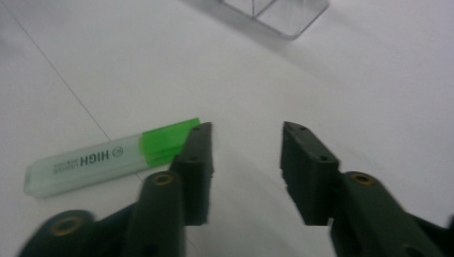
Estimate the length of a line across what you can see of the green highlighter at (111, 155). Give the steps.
Physical size ≈ 2.3 cm
Edges: (108, 142), (117, 175)
Apparent size = √((117 - 108)² + (175 - 142)²) = 34 px
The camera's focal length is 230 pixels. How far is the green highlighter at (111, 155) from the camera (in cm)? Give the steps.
Depth = focal length · physical size / apparent size = 230 · 2.3 / 34 = 15.6 cm
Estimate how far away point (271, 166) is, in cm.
15.3
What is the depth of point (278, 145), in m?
0.158
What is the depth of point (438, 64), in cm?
17.4
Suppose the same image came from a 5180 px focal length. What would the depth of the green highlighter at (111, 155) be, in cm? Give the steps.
Depth = focal length · physical size / apparent size = 5180 · 2.3 / 34 = 350.4 cm
